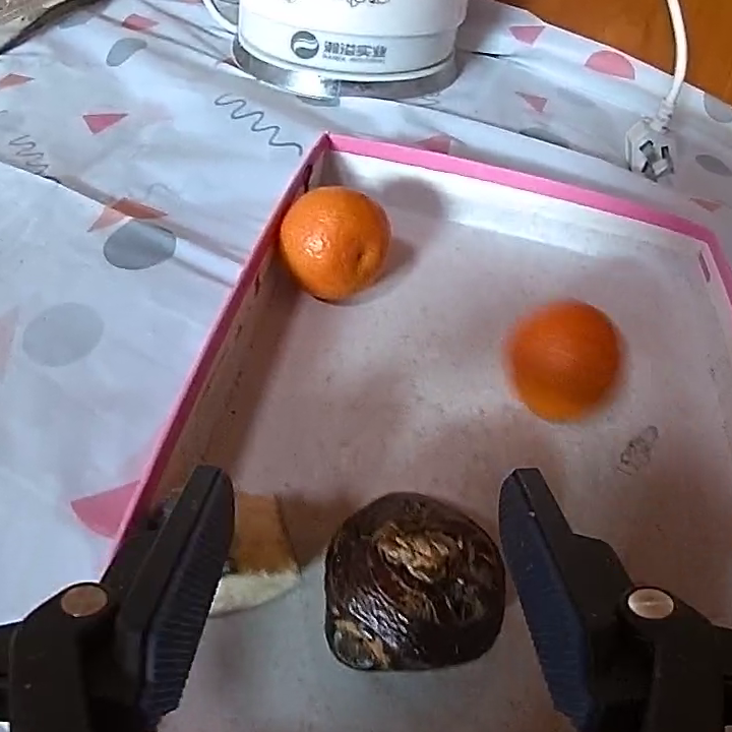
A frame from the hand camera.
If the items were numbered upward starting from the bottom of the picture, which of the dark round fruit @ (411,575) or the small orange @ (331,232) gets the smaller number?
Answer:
The dark round fruit
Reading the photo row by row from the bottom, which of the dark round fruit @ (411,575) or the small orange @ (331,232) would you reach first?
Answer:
The dark round fruit
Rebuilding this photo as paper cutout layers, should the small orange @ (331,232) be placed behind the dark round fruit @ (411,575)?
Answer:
Yes
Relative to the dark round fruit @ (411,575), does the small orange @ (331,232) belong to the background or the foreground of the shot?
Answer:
The background
